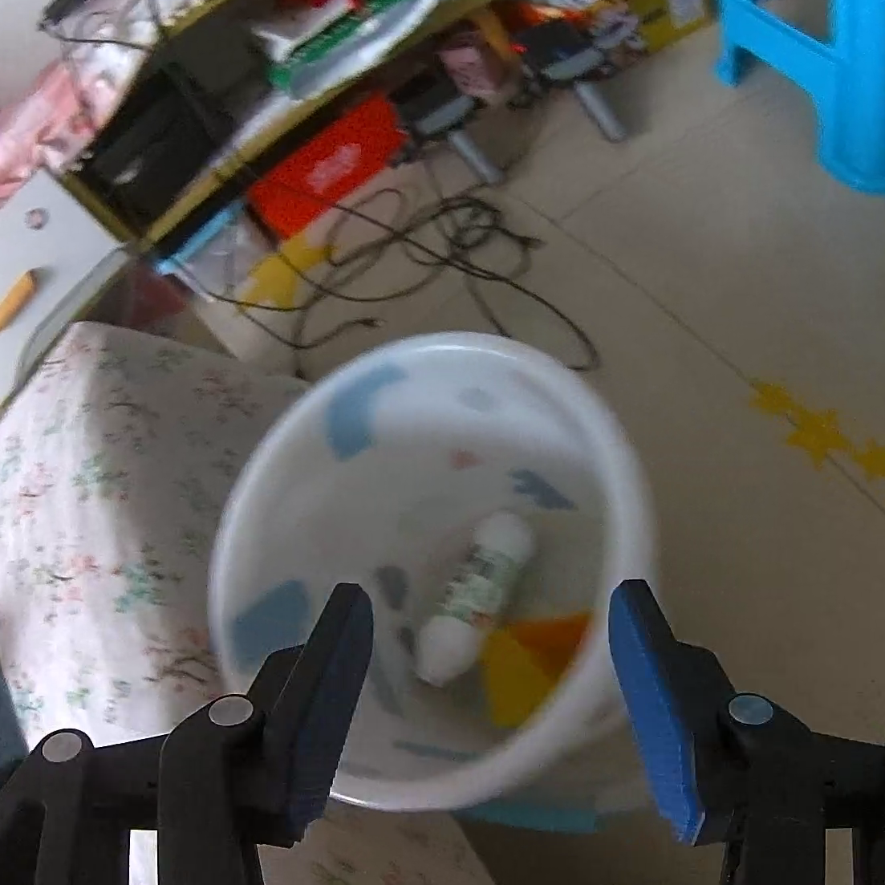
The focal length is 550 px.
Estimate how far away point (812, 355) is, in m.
0.442
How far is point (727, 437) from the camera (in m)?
0.447
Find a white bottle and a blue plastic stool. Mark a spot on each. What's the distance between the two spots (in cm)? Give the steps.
White bottle: pixel (475, 598), depth ≈ 28.0 cm
Blue plastic stool: pixel (881, 99), depth ≈ 37.0 cm
Difference across the image ≈ 58.6 cm
Depth difference = 37.0 - 28.0 = 9.0 cm
Straight-line distance = √(difference across the image² + depth difference²) = √(58.6² + 9.0²) = 59.3 cm
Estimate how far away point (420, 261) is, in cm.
67.3
